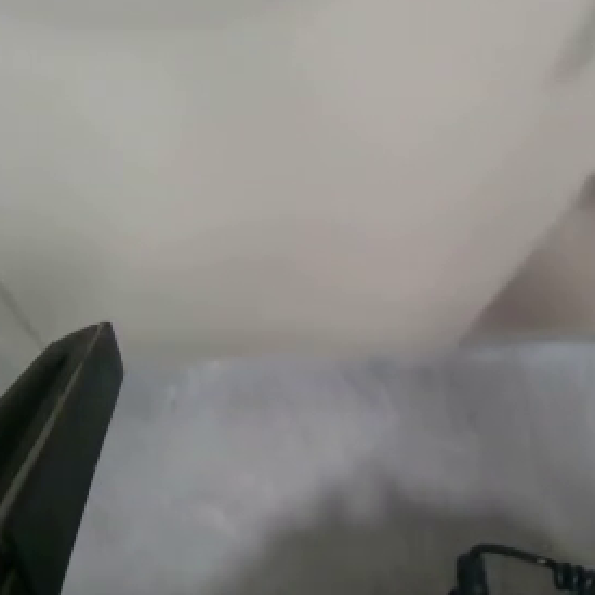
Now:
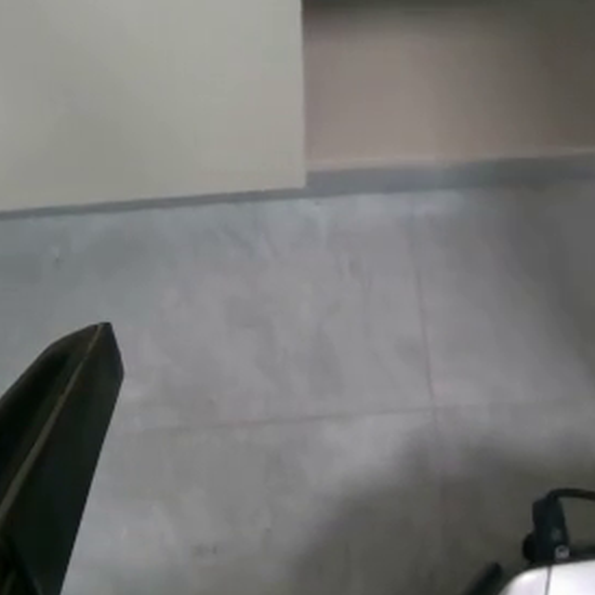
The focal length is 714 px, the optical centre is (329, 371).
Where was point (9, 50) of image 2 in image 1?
[260, 260]
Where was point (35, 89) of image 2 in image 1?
[260, 286]
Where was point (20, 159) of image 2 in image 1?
[202, 333]
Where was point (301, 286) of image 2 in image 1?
[422, 437]
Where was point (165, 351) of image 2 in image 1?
[291, 504]
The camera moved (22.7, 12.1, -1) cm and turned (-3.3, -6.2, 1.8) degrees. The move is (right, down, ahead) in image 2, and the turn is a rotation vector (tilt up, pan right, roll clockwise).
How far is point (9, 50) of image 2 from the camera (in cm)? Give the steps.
In image 1: (260, 260)
Lens distortion: small
Corrected for the turn = (260, 260) rotated by (3.3, 6.2, -1.8) degrees = (333, 219)
Disparity in x = 333 - 9 = 324 px
Pixels from centre = 333 - 329 = 4 px
Depth = (focal length · move right - pixels from centre · move ahead) / disparity = (714 · 22.7 - 4 · (-1)) / 324 = (16207.8 - (-4)) / 324 = 16211.8 / 324 = 50.0 cm
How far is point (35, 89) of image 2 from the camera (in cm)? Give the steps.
In image 1: (260, 286)
Lens distortion: small
Corrected for the turn = (260, 286) rotated by (3.3, 6.2, -1.8) degrees = (334, 245)
Disparity in x = 334 - 35 = 299 px
Pixels from centre = 334 - 329 = 5 px
Depth = (focal length · move right - pixels from centre · move ahead) / disparity = (714 · 22.7 - 5 · (-1)) / 299 = (16207.8 - (-5)) / 299 = 16212.8 / 299 = 54.2 cm
